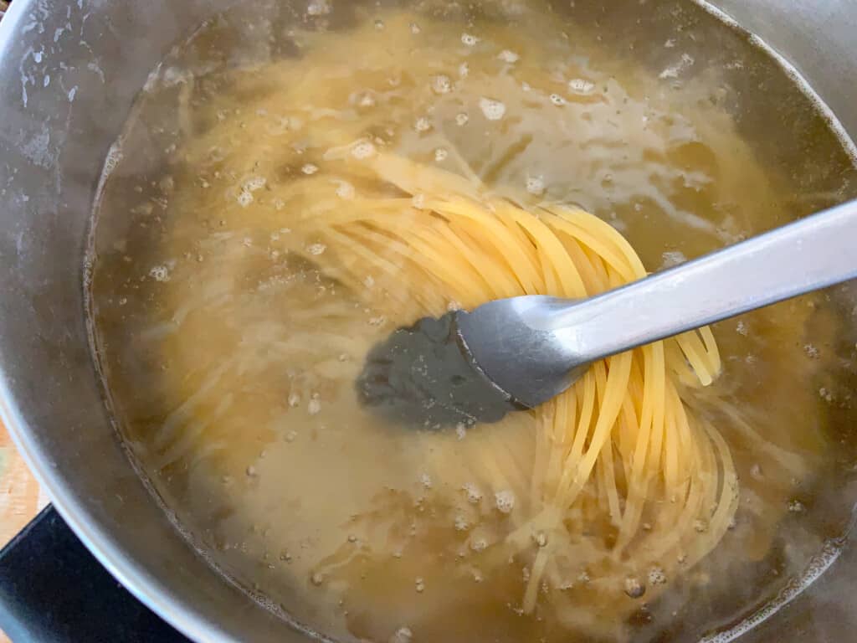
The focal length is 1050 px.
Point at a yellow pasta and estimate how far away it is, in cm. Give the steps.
Location: (583, 424)
Edge pixels: (375, 150), (700, 555)
Size in pixels = √((700 - 375)² + (555 - 150)²) = 519 px
Real size ≈ 16.0 cm
Distance from the camera = focal length × real size / size in pixels = 1050 × 16.0 / 519 = 32.4 cm
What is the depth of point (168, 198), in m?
0.333
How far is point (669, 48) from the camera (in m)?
0.366
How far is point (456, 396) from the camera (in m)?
0.318
